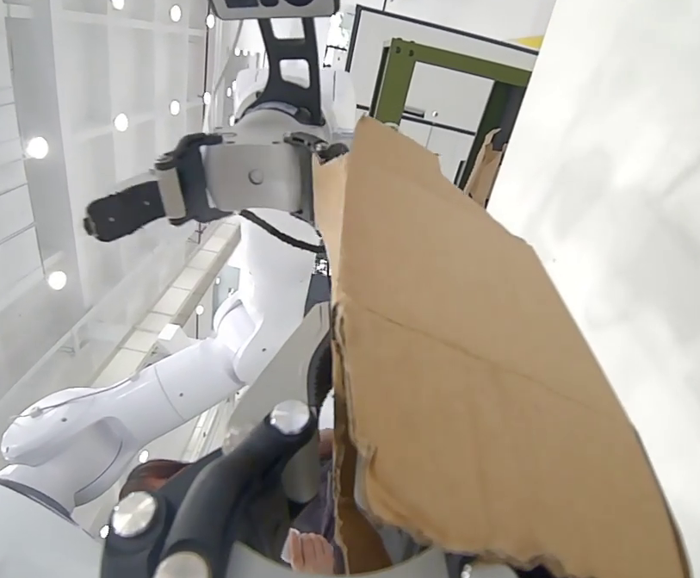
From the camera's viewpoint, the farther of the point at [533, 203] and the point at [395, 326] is the point at [533, 203].
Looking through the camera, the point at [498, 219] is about 55.4 cm away.
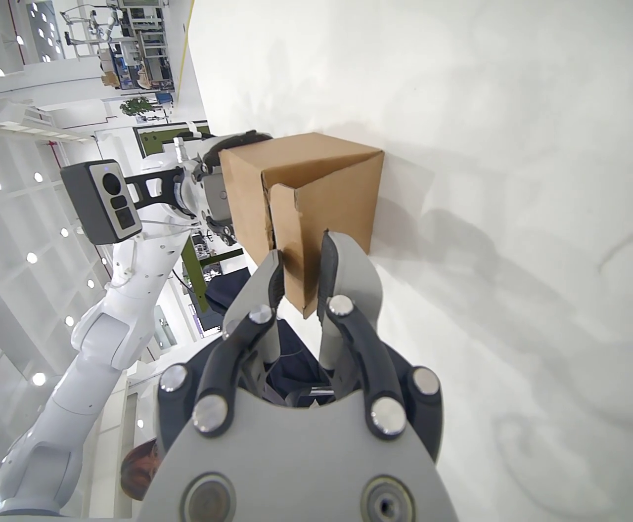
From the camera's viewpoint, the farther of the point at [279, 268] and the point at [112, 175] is the point at [112, 175].
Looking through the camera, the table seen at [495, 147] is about 8.8 cm away.
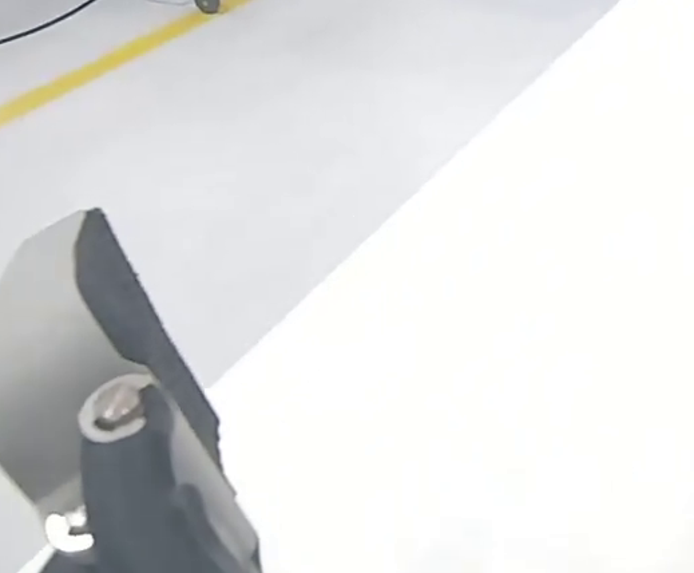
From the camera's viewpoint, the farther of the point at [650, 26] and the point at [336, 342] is the point at [650, 26].
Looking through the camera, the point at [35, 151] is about 163.7 cm away.
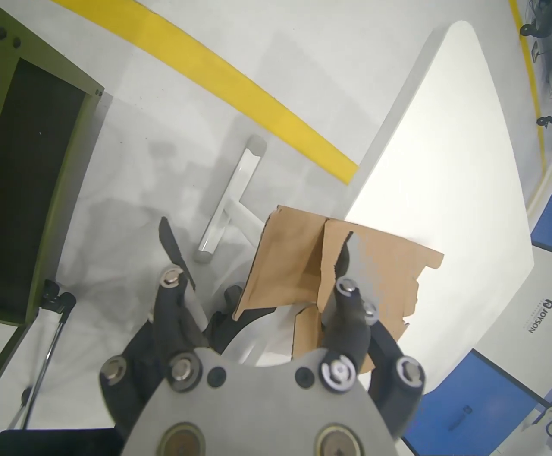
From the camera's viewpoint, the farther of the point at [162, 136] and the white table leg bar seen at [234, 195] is the white table leg bar seen at [234, 195].
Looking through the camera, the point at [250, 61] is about 62.7 cm away.
